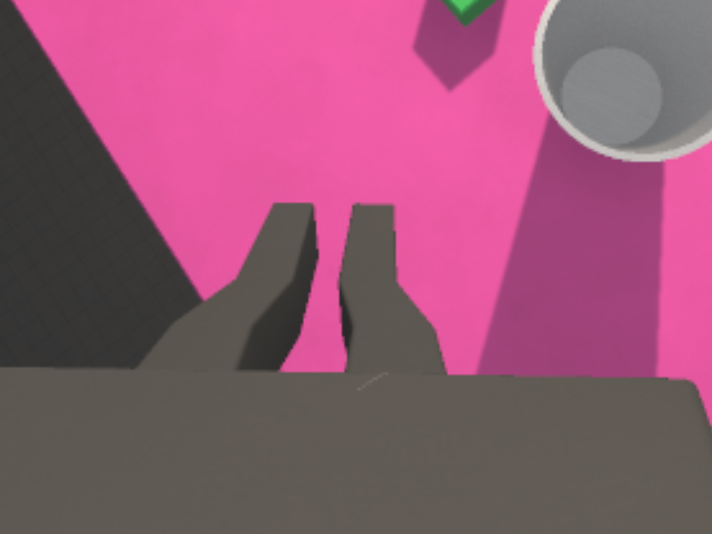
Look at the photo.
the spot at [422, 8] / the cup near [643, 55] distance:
11.6 cm
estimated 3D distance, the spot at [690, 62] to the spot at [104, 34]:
30.9 cm
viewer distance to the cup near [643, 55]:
37.4 cm
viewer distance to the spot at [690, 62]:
33.0 cm
